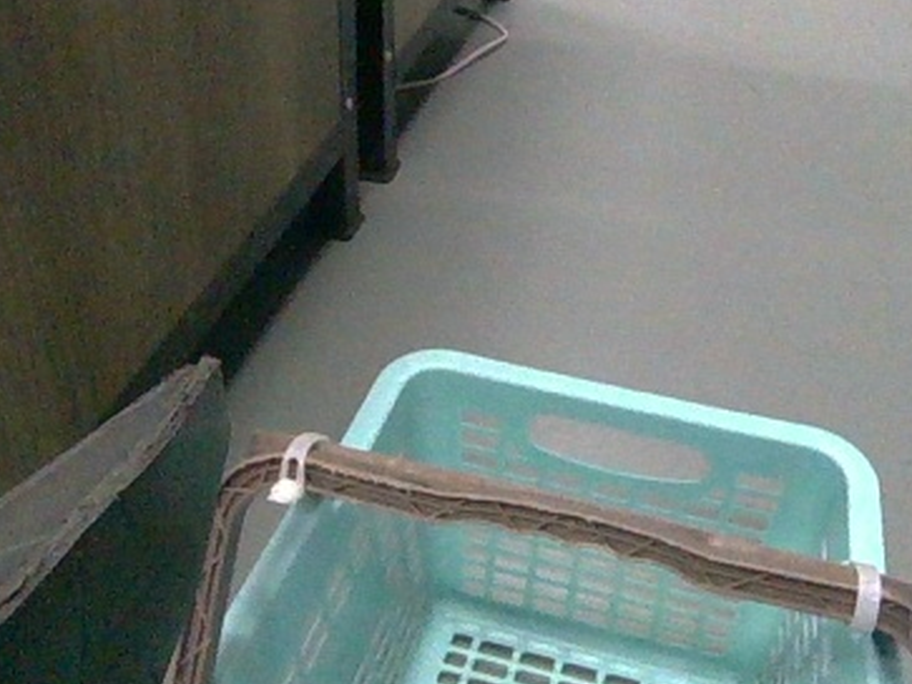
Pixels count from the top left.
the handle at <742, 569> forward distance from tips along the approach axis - 17.4 cm.
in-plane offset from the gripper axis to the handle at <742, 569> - Right by 6.8 cm, down by 23.6 cm.
